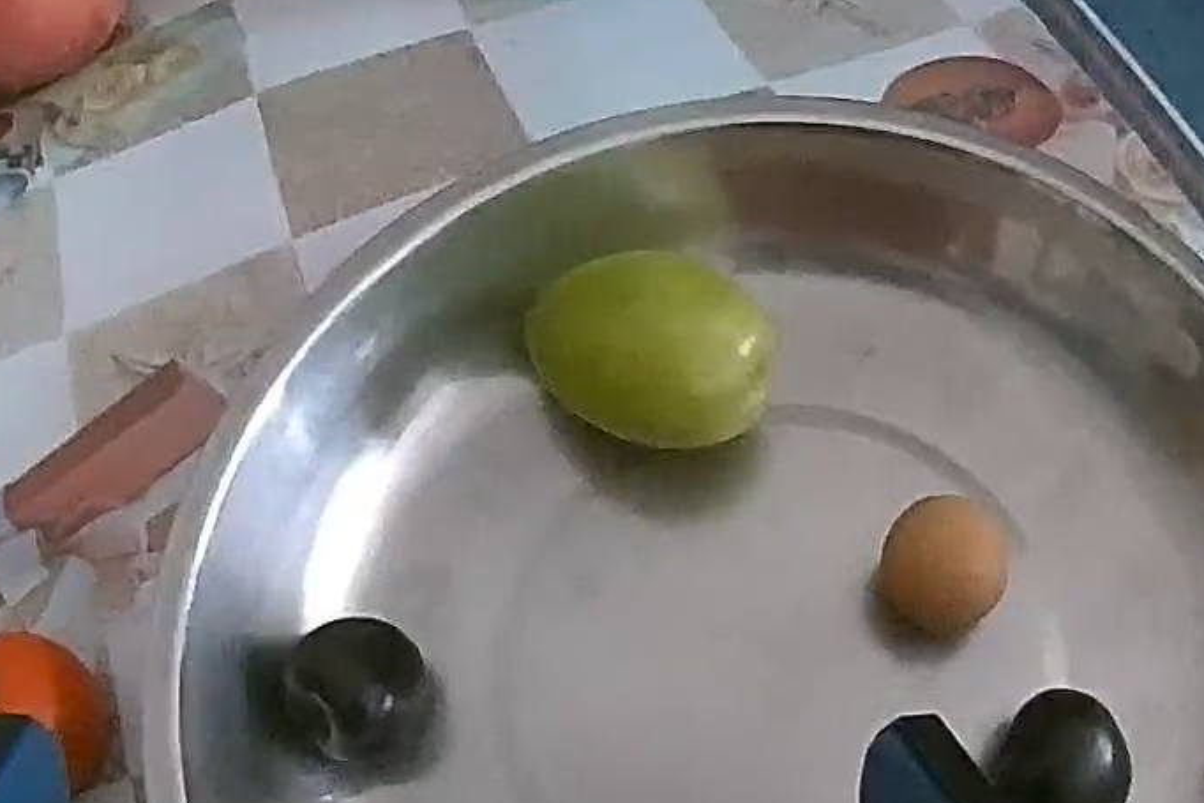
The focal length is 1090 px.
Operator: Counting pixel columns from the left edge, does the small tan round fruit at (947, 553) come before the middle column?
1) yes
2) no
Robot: 2
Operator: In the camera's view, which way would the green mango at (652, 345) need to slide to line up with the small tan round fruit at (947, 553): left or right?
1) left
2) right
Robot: 2
